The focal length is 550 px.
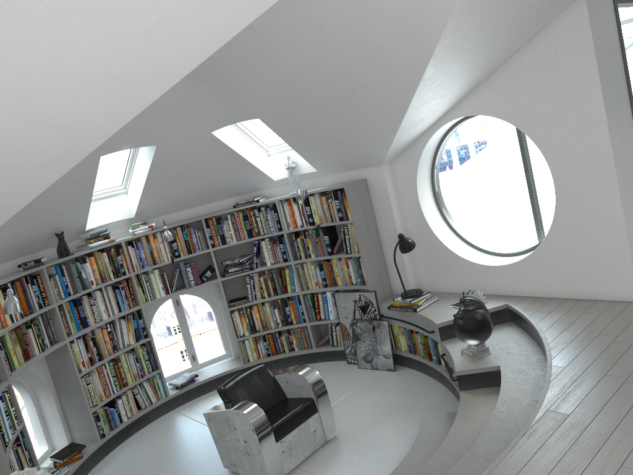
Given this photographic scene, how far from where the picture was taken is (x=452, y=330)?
199 inches

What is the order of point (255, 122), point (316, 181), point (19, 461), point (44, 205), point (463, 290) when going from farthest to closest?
point (255, 122)
point (316, 181)
point (463, 290)
point (44, 205)
point (19, 461)

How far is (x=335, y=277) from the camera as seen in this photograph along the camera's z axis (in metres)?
6.38

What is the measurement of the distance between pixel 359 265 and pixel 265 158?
1.67 meters

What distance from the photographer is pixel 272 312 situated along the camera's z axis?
6.64m

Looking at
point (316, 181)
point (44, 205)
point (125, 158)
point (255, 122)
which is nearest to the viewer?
point (44, 205)

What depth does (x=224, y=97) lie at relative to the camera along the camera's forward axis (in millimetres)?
4978

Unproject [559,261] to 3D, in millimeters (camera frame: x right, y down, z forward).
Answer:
(2141, 360, 4823)

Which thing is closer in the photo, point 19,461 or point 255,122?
point 19,461

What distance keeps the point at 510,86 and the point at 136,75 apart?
350 centimetres

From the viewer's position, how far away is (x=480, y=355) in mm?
4502

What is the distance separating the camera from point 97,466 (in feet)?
17.8

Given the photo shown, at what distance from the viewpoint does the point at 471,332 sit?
4.41 m

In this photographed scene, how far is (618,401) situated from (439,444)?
1.38 m

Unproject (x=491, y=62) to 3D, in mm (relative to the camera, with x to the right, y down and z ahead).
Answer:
(1446, -1305, 4520)

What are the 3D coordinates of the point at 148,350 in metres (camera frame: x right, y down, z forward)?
(-1.91, 1.46, 6.21)

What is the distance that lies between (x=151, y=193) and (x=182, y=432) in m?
2.58

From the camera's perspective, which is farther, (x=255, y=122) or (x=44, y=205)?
(x=255, y=122)

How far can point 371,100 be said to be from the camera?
177 inches

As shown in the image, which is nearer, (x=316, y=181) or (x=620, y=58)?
(x=620, y=58)

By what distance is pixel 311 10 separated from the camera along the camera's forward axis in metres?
3.47

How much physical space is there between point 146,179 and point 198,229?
1.11m

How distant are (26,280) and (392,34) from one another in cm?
407
